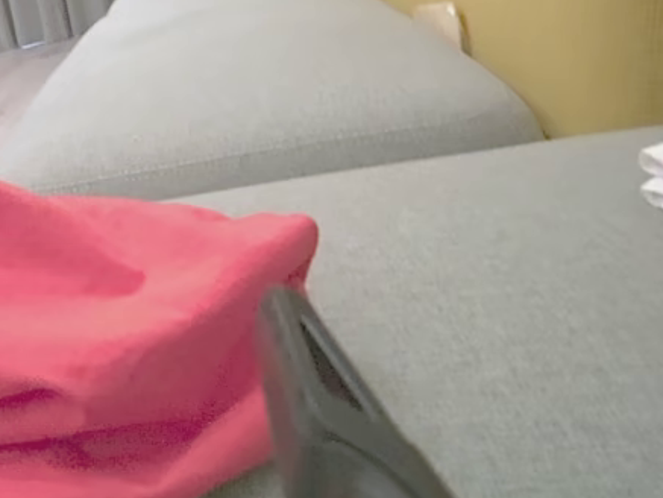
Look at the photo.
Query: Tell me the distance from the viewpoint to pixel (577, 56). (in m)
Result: about 0.734 m
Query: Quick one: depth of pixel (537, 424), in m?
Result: about 0.278 m
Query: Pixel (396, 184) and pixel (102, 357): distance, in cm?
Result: about 28.1 cm
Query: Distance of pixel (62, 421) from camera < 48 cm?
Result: yes
